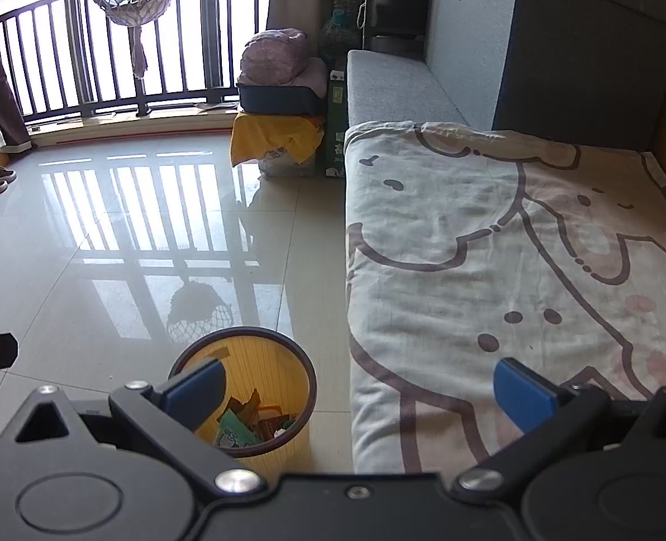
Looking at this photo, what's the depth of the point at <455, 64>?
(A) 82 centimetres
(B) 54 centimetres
(A) 82 centimetres
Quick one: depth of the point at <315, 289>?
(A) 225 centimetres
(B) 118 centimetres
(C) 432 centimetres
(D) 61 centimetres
(B) 118 centimetres
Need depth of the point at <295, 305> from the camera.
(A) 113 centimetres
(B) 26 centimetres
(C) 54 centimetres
(A) 113 centimetres
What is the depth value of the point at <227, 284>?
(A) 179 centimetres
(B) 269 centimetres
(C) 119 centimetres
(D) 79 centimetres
(C) 119 centimetres
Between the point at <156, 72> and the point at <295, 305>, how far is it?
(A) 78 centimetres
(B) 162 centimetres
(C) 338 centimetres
(B) 162 centimetres
